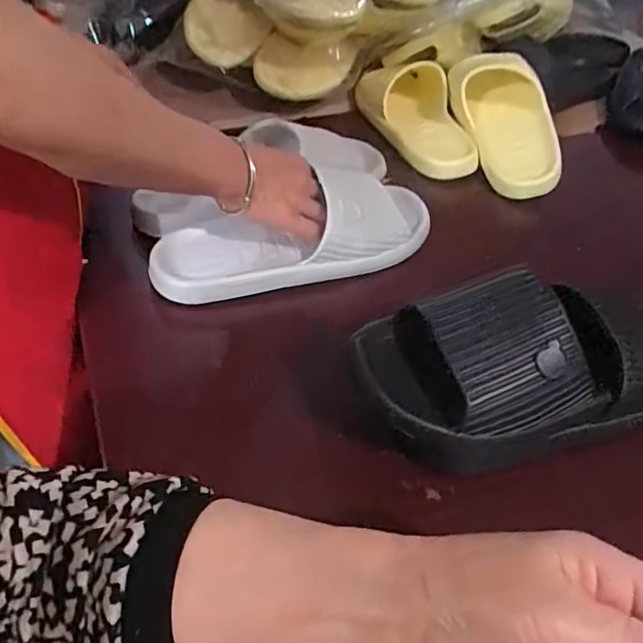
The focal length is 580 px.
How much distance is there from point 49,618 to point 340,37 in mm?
662

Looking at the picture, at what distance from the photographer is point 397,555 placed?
26.0 cm

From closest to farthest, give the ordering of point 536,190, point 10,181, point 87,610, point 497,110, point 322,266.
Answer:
point 87,610, point 10,181, point 322,266, point 536,190, point 497,110

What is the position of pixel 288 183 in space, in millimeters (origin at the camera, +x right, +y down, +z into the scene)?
(-28, -119, 495)

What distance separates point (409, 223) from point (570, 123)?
0.396m

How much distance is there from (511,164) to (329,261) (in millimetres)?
264

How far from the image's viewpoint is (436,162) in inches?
25.63

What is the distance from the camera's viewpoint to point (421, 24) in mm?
729

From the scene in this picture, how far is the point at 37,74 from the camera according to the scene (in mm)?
279

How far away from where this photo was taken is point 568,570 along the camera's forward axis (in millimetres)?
235

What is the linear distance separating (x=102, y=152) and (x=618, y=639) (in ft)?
1.126

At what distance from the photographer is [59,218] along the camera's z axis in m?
0.417

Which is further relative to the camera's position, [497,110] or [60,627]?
[497,110]

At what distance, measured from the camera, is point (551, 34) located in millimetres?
794

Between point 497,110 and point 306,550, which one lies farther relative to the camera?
point 497,110

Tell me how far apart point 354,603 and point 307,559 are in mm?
29

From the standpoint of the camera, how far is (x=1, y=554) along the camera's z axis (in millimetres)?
266

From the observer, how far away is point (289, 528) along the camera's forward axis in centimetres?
28.6

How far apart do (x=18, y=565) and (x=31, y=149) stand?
0.218 metres

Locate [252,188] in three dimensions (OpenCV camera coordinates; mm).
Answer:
(-57, -110, 476)

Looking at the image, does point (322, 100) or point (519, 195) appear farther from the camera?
point (322, 100)

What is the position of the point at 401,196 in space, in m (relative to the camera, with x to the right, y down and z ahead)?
(0.081, -0.127, 0.587)

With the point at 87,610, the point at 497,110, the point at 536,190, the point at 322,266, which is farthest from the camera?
the point at 497,110
